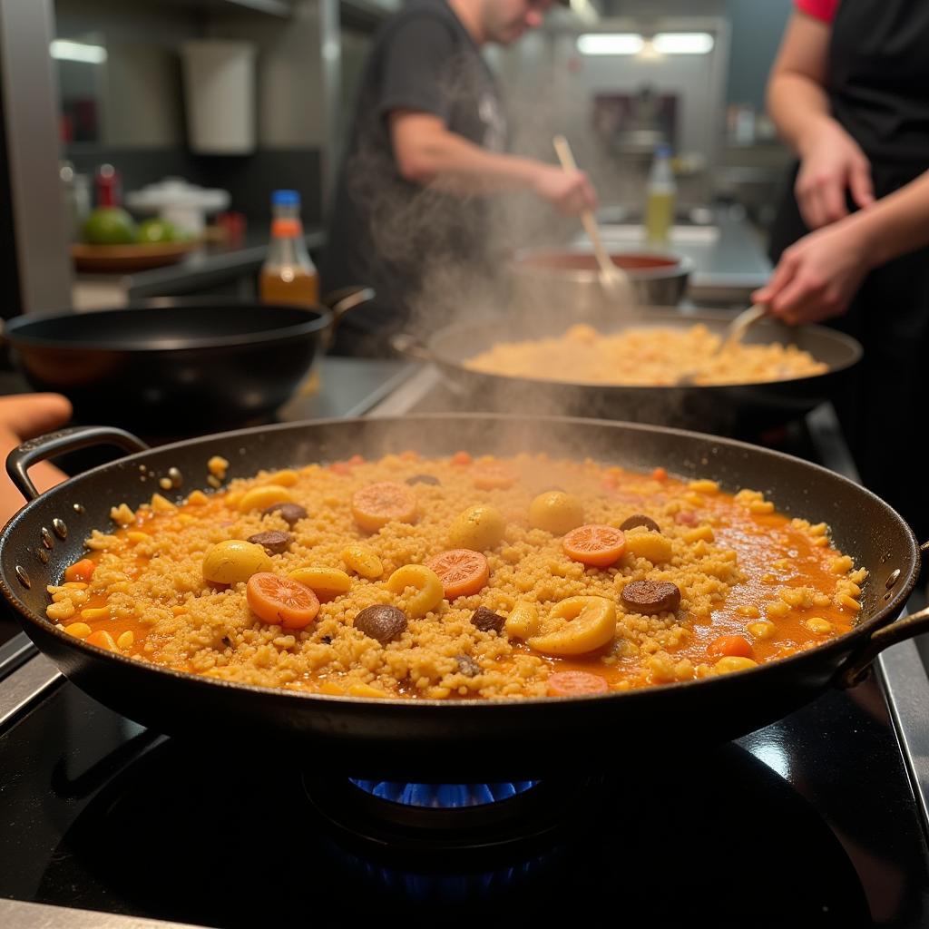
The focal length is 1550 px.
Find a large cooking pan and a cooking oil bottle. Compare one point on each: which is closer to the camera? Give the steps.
Large cooking pan: at (640, 401), depth ~ 161.0 cm
Cooking oil bottle: at (290, 268), depth ~ 215.2 cm
Comparison: 161.0 < 215.2
Closer to the camera: large cooking pan
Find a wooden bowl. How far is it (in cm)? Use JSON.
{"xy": [128, 256], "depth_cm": 287.7}
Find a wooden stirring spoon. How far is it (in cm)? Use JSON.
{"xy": [589, 221], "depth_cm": 230.1}
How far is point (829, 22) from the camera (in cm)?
220.8
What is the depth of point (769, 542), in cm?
142.1
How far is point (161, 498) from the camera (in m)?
1.44
